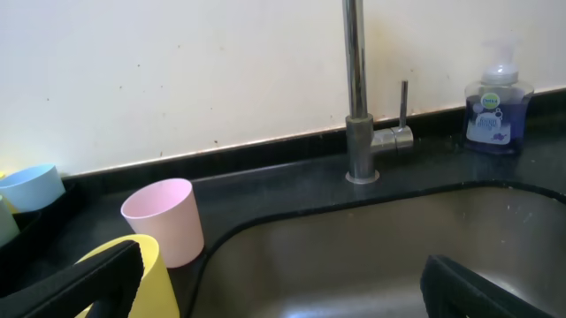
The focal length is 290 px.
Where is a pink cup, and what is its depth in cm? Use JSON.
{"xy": [162, 221], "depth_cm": 29.1}
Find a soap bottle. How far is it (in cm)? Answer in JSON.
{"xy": [498, 102], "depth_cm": 39.3}
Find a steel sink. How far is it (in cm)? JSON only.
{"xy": [371, 256], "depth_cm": 39.0}
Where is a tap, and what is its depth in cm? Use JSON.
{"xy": [355, 98], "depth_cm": 38.2}
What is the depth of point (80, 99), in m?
0.46
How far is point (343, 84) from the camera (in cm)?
46.0
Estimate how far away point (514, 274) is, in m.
0.35
